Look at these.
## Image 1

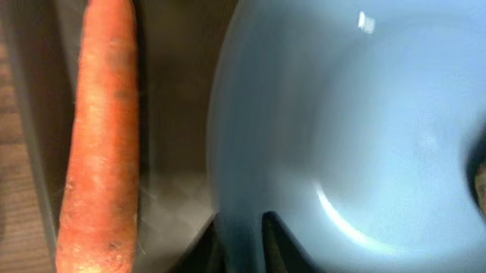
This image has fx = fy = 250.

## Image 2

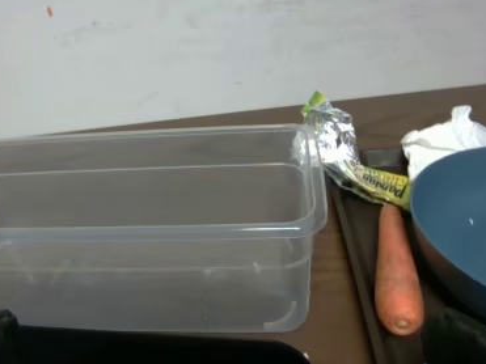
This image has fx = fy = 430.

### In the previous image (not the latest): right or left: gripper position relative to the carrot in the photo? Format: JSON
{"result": "right"}

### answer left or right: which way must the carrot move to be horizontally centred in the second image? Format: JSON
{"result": "left"}

